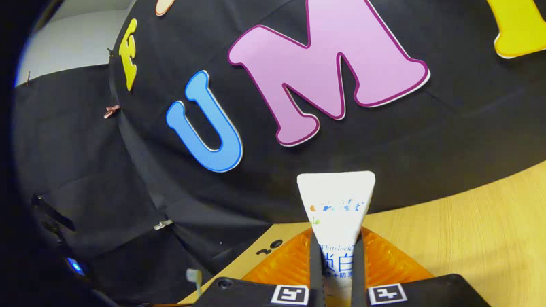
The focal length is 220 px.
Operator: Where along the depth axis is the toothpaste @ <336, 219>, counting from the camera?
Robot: ~0.112 meters.
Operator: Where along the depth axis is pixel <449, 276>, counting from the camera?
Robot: ~0.053 meters.
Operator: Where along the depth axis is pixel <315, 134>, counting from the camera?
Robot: ~0.459 meters.
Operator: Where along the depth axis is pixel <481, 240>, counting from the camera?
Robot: ~0.229 meters.
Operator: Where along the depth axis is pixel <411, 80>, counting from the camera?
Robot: ~0.297 meters.
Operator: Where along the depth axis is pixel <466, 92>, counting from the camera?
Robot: ~0.251 meters.
